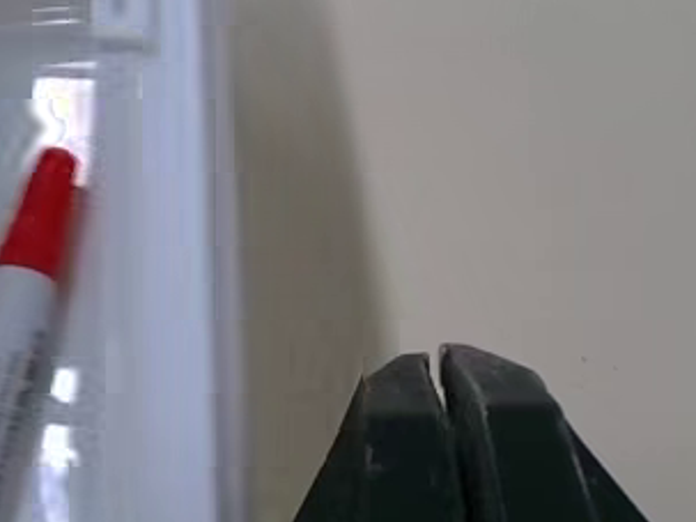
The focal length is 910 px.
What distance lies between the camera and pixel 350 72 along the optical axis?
22.6 cm

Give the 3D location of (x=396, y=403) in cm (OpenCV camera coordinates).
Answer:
(0.4, 1.2, 7.9)

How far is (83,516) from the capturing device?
0.169 metres

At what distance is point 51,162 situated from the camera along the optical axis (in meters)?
0.195

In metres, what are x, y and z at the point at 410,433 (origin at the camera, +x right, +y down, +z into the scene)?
(0.005, 0.014, 0.075)

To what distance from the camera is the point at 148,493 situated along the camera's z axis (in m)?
0.084

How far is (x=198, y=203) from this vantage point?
98 millimetres

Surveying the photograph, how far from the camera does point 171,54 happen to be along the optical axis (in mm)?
106

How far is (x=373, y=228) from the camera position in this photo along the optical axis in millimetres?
205

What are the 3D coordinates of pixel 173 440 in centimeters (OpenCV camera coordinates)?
(-1.7, 1.7, 8.8)

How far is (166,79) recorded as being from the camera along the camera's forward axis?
105mm

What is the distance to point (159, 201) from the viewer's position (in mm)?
98
